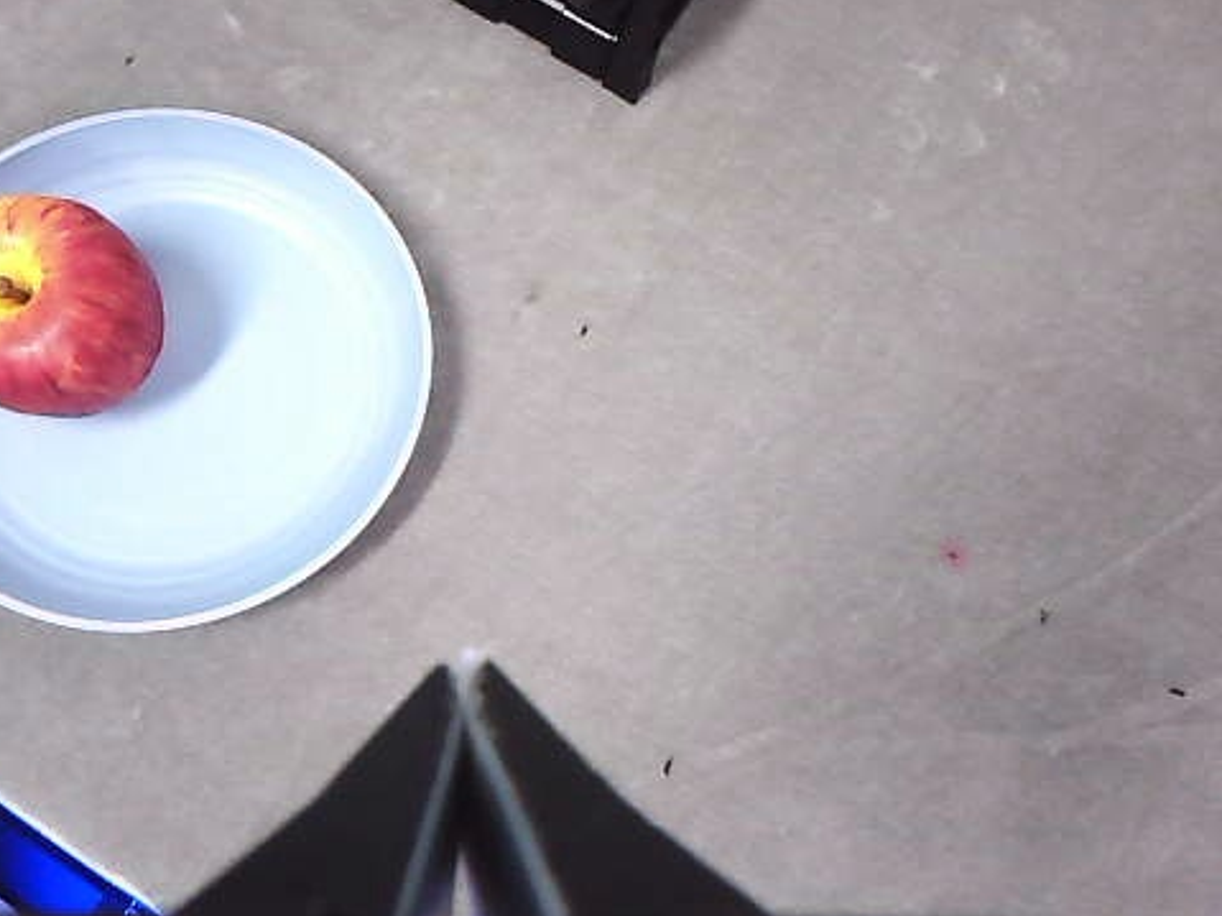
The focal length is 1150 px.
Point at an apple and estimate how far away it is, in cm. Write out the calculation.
Location: (42, 302)
Opposite edges: (45, 197), (45, 414)
Apparent span = 414 - 197 = 217 px
Physical span ≈ 7.0 cm
Depth = focal length * physical span / apparent span = 1150 * 7.0 / 217 = 37.1 cm
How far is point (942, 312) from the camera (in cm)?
45.2
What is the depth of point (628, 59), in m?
0.45
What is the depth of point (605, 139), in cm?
46.9
